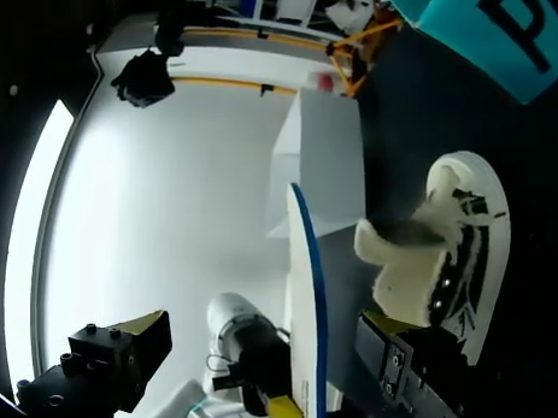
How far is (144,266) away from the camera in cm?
147.6

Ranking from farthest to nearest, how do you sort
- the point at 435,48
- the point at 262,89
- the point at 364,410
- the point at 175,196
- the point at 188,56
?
the point at 188,56 → the point at 175,196 → the point at 262,89 → the point at 364,410 → the point at 435,48

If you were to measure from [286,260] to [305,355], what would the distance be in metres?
1.535

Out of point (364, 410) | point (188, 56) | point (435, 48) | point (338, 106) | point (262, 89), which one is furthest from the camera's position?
point (188, 56)

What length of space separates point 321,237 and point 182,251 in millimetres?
1138

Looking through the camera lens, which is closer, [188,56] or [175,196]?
[175,196]

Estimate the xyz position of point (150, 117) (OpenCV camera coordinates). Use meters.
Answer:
(-1.025, -0.760, 1.782)

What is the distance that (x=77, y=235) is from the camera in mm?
1412

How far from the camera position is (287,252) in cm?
168.5

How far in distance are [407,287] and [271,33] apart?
95.01 inches

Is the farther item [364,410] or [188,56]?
[188,56]

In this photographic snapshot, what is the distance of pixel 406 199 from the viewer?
1.175 ft

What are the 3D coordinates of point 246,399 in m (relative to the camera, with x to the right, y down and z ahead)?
(-0.037, 0.229, 0.243)

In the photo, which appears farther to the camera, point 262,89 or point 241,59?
point 241,59

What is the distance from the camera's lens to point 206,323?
4.787 feet

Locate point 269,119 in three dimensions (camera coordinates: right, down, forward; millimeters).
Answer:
(-72, -719, 1968)

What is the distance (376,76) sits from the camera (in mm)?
460

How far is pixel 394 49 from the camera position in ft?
1.264

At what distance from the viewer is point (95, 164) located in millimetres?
1585

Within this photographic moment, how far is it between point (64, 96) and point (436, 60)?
2.738 m

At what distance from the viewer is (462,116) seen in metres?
0.242

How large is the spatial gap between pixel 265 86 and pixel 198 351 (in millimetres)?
1721

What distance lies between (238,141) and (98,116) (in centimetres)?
129.2
